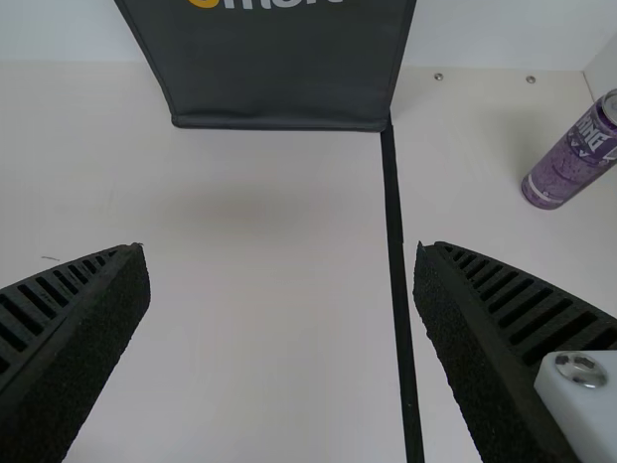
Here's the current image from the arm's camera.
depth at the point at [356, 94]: 48.7 cm
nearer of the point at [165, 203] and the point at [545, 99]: the point at [165, 203]
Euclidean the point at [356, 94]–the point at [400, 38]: 9.0 cm
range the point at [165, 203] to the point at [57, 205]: 13.5 cm
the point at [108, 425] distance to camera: 38.6 cm
